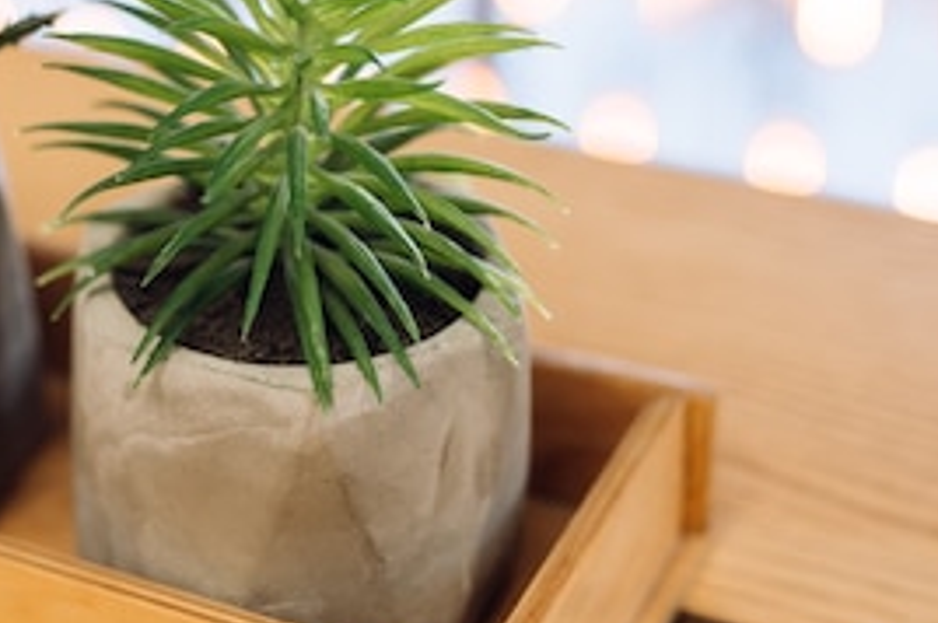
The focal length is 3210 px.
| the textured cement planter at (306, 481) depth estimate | 0.530 meters |
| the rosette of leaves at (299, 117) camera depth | 0.544 meters |
